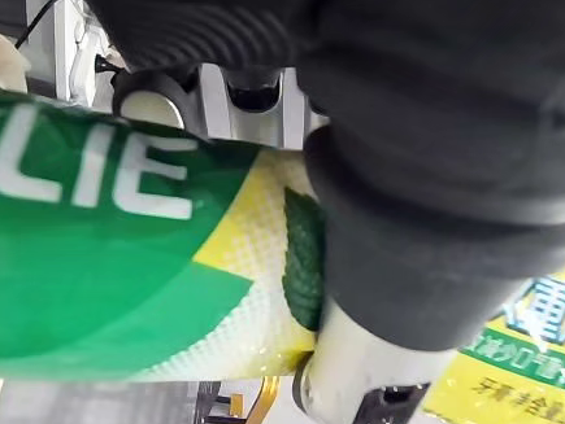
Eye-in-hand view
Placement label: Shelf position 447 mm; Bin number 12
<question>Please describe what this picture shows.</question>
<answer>A close-up view shows a black and silver cylindrical device part beside a shiny green and yellow package with white lettering, with another yellow and green package bearing Chinese characters at the right.</answer>
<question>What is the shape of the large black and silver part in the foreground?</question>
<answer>Roughly cylindrical</answer>
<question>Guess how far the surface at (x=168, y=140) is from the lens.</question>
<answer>Close to 3.1 in.</answer>
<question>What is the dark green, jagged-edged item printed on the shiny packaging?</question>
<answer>A leaf</answer>
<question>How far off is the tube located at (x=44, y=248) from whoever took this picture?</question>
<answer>2.6 in.</answer>
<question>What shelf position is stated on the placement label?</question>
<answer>447 mm</answer>
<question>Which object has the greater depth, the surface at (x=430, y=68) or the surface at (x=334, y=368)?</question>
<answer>The surface at (x=334, y=368), I'd say.</answer>
